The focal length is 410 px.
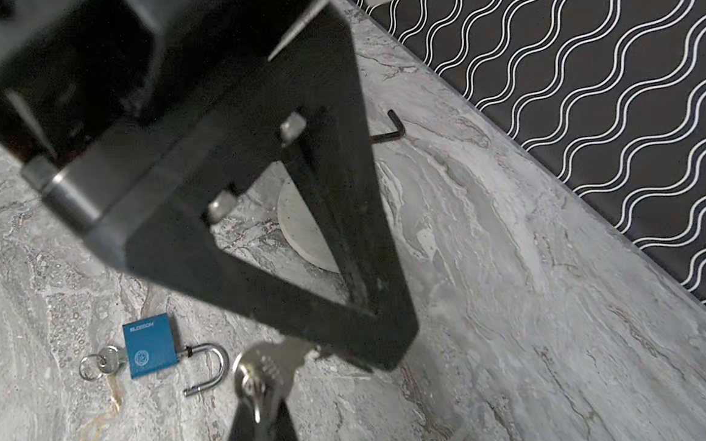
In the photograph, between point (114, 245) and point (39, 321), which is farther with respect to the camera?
point (39, 321)

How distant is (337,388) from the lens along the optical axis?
33.9cm

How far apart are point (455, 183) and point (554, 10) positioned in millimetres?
232

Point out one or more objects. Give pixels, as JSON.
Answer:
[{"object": "key", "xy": [275, 362]}, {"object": "ring", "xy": [102, 362]}]

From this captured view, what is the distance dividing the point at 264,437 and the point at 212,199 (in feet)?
0.14

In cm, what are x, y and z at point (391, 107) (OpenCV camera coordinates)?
(4.5, -14.1, 55.7)

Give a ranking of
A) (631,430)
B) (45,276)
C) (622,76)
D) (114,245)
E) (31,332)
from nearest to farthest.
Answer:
(114,245) → (31,332) → (45,276) → (631,430) → (622,76)

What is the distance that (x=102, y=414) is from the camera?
0.869ft

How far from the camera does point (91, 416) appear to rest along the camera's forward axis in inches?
10.29

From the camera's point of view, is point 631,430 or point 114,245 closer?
point 114,245

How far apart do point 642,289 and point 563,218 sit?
0.313 feet

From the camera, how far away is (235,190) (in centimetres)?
7.9

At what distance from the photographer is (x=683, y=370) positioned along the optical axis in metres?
0.48

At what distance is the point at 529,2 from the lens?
1.826ft

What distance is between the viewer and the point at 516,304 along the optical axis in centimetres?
44.9

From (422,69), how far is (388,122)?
14.5 centimetres

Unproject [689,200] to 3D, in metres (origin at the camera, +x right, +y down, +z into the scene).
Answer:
(0.354, -0.025, 0.541)

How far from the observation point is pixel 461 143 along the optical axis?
22.13 inches
